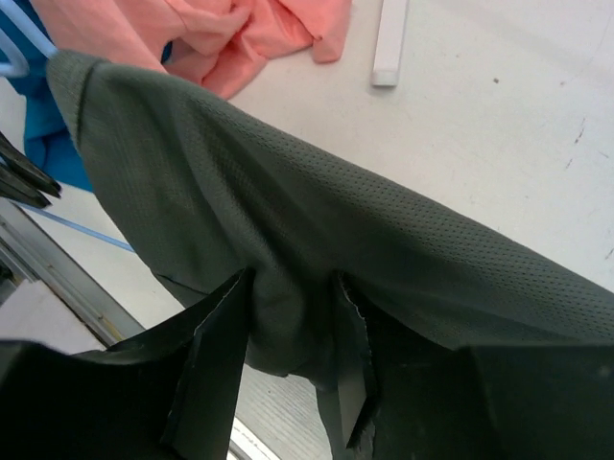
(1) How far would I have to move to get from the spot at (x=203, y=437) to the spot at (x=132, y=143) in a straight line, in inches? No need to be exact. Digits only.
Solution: 3
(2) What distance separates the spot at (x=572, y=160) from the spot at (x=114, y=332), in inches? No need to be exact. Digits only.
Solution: 22
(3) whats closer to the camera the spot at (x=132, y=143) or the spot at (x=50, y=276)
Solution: spot at (x=132, y=143)
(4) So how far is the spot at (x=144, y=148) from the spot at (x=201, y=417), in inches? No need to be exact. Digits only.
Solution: 3
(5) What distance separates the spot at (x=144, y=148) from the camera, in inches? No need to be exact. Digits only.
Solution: 5
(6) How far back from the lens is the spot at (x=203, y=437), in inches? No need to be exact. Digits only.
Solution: 3
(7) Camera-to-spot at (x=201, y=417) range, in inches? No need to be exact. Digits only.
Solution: 3
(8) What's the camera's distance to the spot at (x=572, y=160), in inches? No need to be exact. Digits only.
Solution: 16
